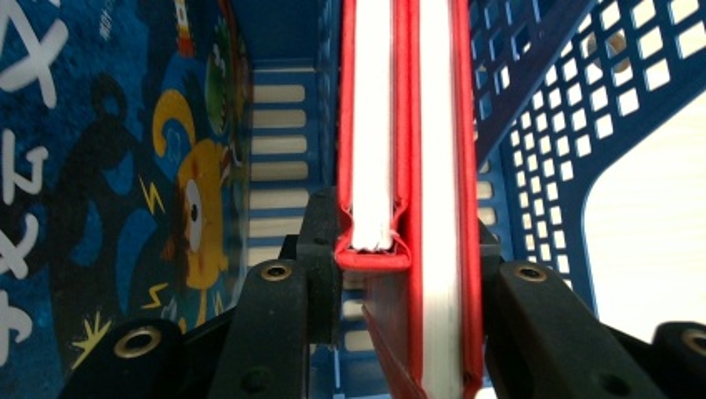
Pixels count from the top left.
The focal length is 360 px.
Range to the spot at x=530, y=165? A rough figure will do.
29 cm

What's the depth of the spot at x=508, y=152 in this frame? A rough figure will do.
31 cm

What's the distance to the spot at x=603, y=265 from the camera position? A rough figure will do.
33 cm

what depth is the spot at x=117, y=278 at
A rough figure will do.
11 cm

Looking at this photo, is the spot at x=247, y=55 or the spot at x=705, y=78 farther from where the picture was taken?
the spot at x=247, y=55

